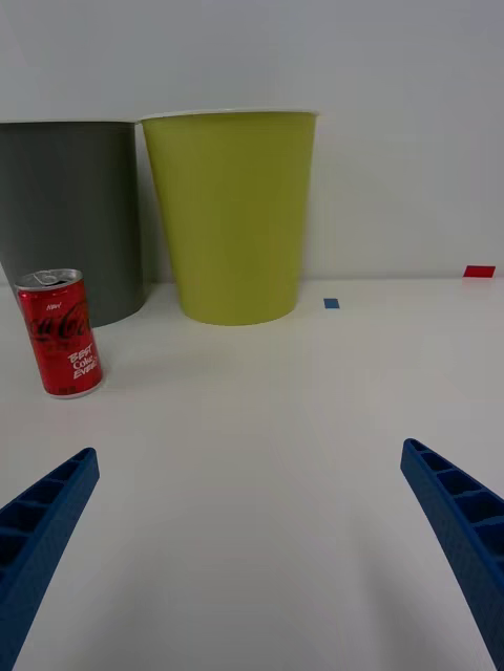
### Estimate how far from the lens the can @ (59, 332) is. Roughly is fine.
33 centimetres

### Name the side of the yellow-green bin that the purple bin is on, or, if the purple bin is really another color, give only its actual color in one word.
Gray

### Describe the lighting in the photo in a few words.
Soft, even and slightly dim

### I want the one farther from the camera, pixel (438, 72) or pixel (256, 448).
pixel (438, 72)

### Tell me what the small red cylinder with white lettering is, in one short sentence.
It is a Coca-Cola can.

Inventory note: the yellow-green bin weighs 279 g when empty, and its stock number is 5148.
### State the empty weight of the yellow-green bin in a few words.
279 g

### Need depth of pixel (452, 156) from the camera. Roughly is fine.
57 centimetres

